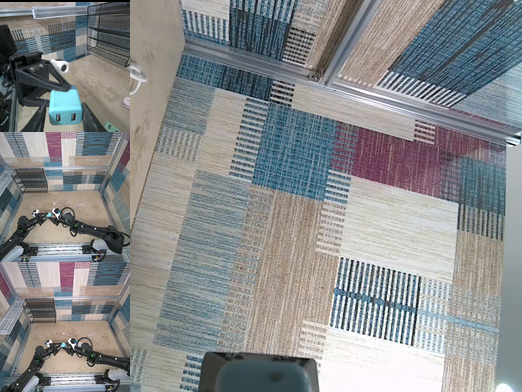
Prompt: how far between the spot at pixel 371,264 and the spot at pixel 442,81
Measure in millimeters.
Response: 446 mm.

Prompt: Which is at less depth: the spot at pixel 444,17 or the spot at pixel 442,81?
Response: The spot at pixel 444,17.

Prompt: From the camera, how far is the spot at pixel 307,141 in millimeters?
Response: 872 mm.

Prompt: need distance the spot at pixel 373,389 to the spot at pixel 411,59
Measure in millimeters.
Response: 722 mm.

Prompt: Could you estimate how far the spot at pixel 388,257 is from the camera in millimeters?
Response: 874 mm.

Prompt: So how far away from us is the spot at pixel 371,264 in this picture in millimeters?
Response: 858 mm.

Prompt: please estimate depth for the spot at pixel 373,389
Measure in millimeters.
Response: 803 mm.

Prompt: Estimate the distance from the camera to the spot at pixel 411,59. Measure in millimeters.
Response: 797 mm.

